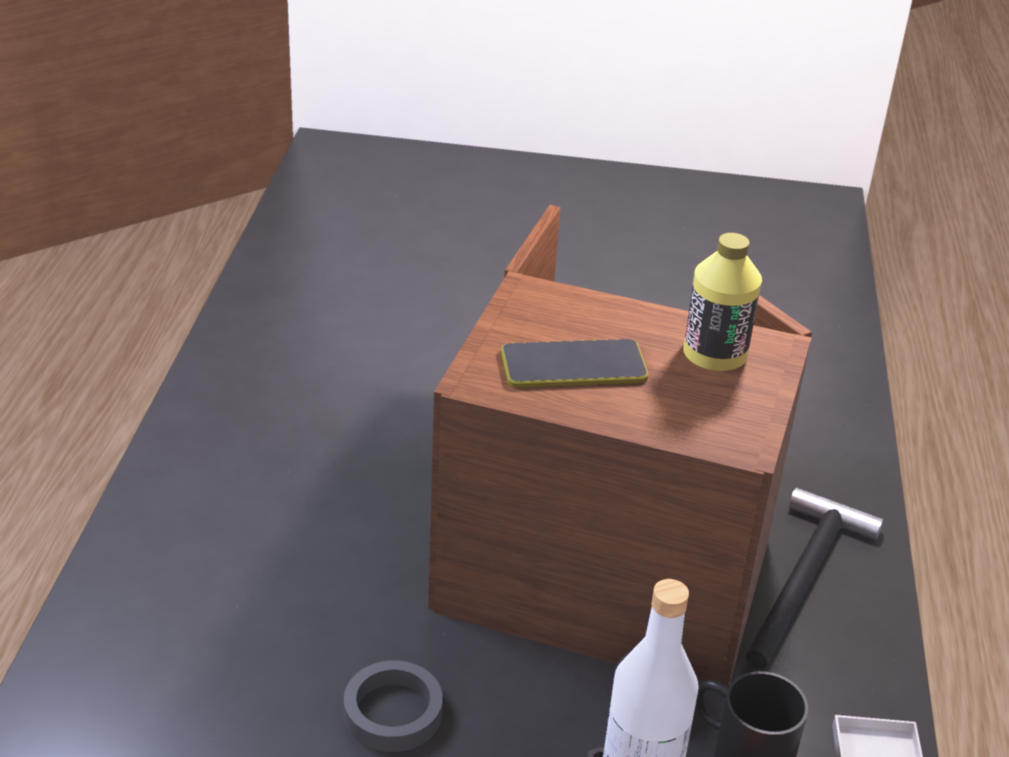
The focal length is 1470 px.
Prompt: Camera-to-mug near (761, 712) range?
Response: The mug near (761, 712) sits about 1.51m away.

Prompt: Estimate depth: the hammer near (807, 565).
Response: I'd say 1.70m.

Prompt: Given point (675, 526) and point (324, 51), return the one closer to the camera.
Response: Point (675, 526), by the look of it.

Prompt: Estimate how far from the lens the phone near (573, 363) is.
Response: Its depth is about 1.50m.

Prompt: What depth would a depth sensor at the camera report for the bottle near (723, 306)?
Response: 1.47m from the camera.

